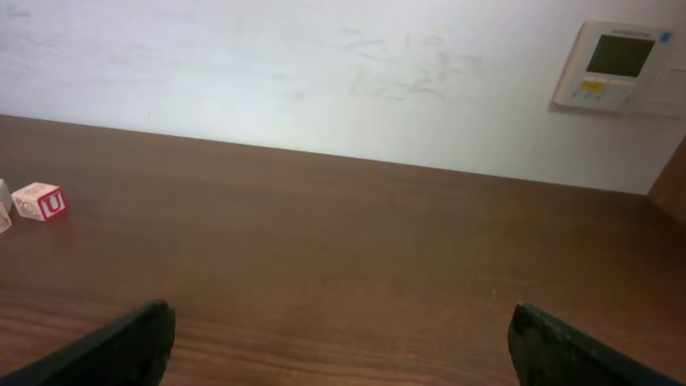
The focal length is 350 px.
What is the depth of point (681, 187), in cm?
59.0
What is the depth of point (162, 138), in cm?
61.4
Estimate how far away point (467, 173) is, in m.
0.642
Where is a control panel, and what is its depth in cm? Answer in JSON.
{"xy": [616, 67], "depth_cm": 52.9}
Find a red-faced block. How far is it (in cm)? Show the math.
Location: (41, 201)
Endpoints: (33, 182), (45, 220)
Apparent span = sqrt((45 - 33)^2 + (220 - 182)^2) = 40 px
Physical span ≈ 4.6 cm
Distance from the camera = focal length * physical span / apparent span = 350 * 4.6 / 40 = 40.2 cm
